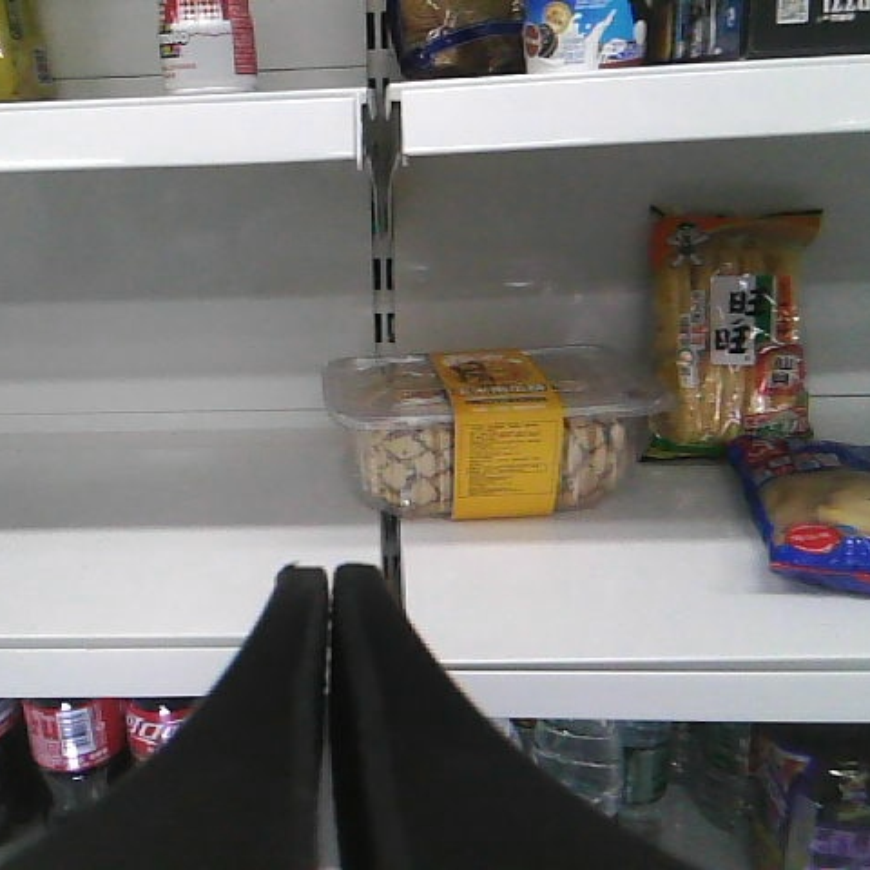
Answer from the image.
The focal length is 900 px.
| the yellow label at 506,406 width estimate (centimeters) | 7.1 |
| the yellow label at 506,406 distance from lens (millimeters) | 601 |
